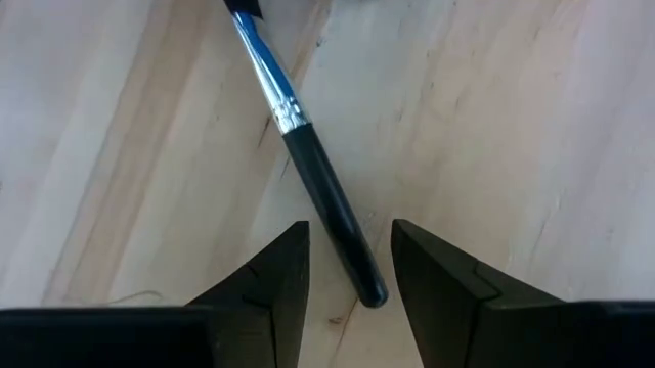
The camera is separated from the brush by 11.4 cm.
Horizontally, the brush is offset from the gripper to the left.
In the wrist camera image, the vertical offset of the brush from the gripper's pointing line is 2.5 cm up.
